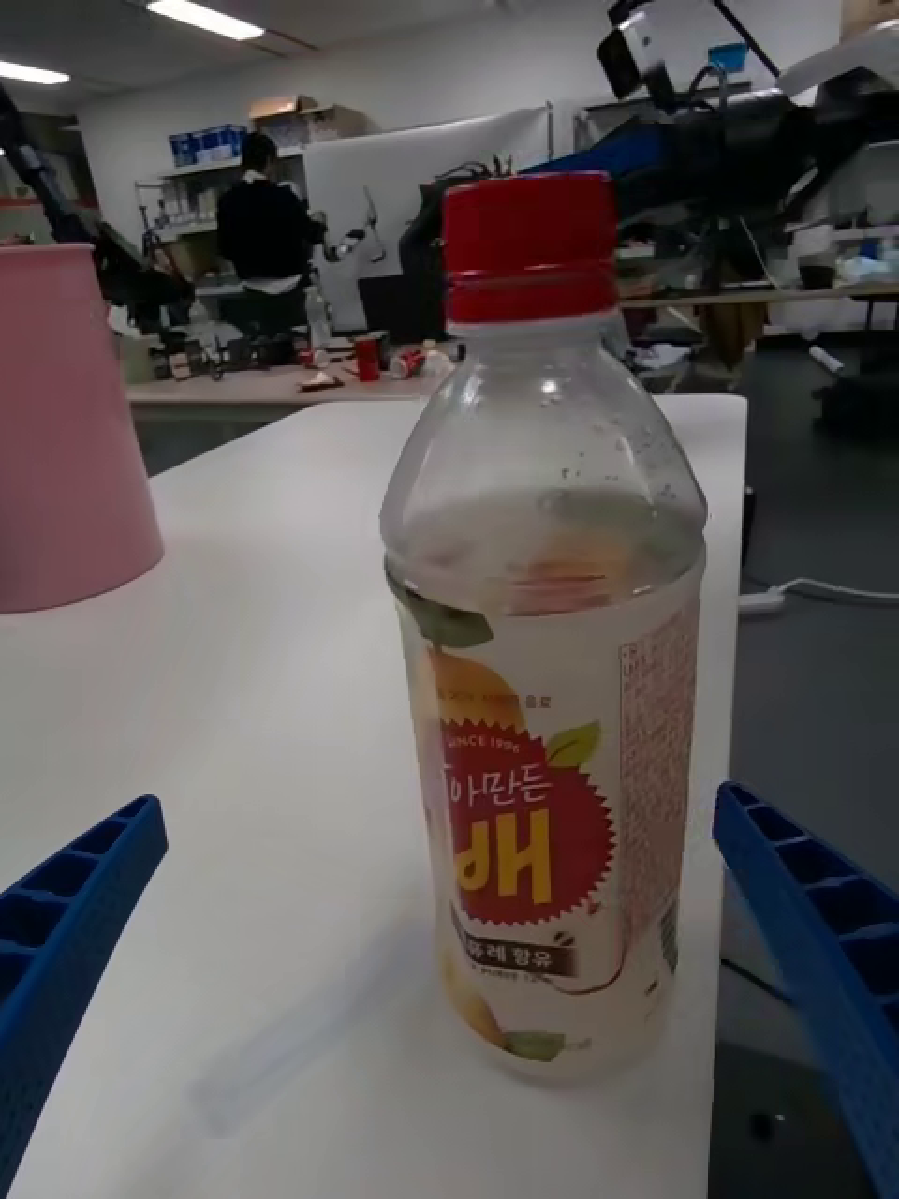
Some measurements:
Check whether the width of the PET bottle at (547, 637) is under 0.1m. Reply YES or NO.
Answer: YES
please estimate depth for the PET bottle at (547, 637)
Answer: The camera is 0.137m from the PET bottle at (547, 637).
